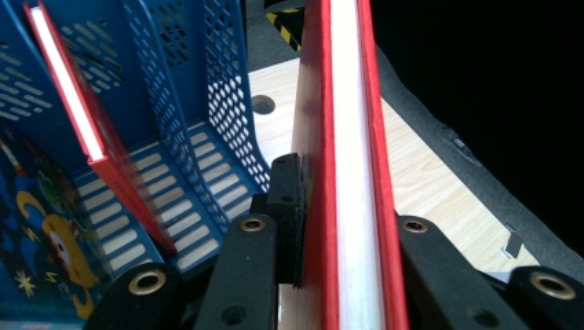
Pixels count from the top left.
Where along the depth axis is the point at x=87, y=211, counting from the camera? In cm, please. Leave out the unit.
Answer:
40.6
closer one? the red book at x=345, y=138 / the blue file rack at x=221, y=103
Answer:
red book
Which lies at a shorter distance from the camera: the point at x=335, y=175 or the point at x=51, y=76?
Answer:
point at x=335, y=175
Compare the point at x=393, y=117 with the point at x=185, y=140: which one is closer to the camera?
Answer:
point at x=185, y=140
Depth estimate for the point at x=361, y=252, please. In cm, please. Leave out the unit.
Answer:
6.1
